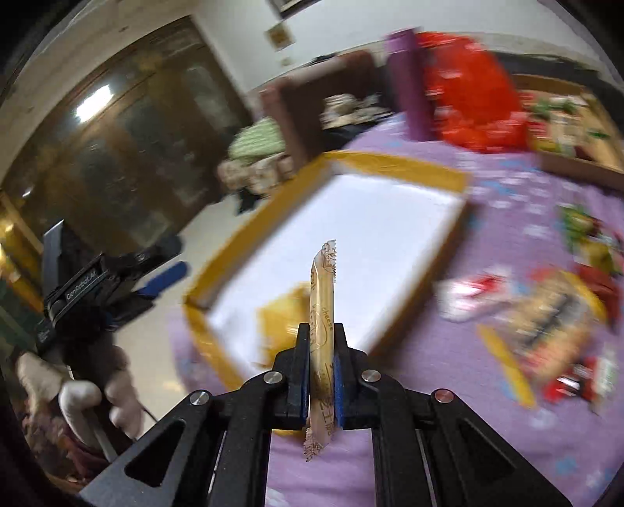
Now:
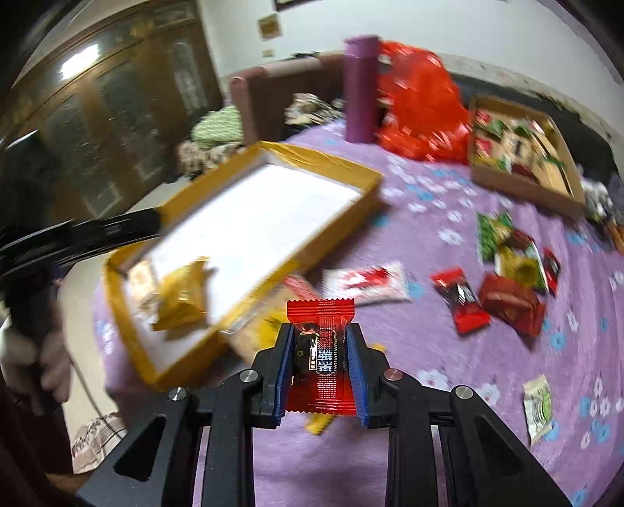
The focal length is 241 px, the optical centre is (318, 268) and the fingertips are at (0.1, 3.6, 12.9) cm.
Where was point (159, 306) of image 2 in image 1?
[264, 342]
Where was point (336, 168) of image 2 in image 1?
[415, 172]
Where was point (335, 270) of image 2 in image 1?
[446, 282]
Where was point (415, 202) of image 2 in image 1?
[497, 198]
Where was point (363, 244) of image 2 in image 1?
[463, 250]
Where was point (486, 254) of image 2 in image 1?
[569, 245]
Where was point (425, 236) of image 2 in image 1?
[516, 233]
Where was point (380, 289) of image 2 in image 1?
[497, 296]
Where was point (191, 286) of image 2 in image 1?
[299, 316]
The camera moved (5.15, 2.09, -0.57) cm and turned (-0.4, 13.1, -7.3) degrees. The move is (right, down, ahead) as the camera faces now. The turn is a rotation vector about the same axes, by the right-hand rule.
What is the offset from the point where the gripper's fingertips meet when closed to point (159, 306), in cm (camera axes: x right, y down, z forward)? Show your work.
Match in image 1: (264, 342)
Lens distortion: too large to triangulate
Depth by eye: about 18.6 cm
Right of the camera: about -14.7 cm
Down from the camera: about 3.6 cm
Offset = (right, down, depth) - fingertips = (-14.7, 3.6, 18.6) - (0.1, 3.6, 12.9) = (-14.8, 0.0, 5.7) cm
Would closing now pinch that exact spot? no
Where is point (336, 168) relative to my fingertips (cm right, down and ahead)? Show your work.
Match in image 1: (415, 172)
Lens distortion: too large to triangulate
Depth by eye: about 29.7 cm
Right of the camera: about 2.4 cm
Down from the camera: about -13.2 cm
Offset = (right, down, depth) - fingertips = (2.4, -13.2, 29.7) - (0.1, 3.6, 12.9) = (2.3, -16.8, 16.8) cm
Would closing now pinch that exact spot? no
